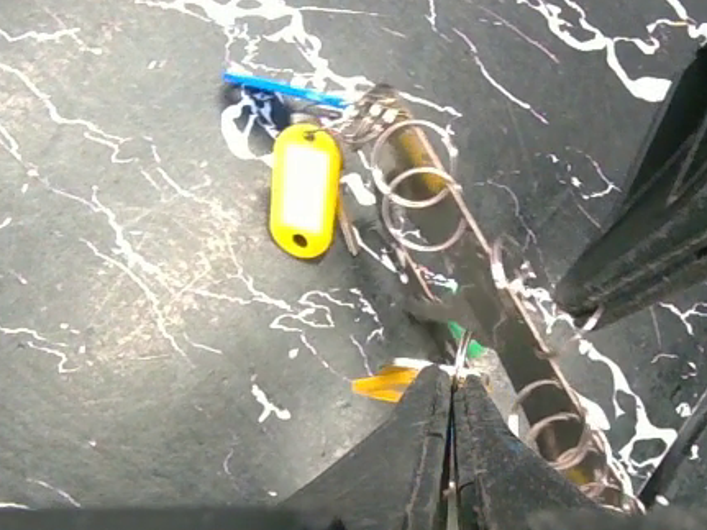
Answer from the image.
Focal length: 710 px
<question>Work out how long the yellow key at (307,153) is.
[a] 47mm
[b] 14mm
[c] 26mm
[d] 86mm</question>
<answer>[a] 47mm</answer>
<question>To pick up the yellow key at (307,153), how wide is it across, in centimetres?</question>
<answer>2.2cm.</answer>
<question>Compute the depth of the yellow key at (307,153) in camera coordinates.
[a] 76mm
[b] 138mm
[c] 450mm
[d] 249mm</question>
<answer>[d] 249mm</answer>
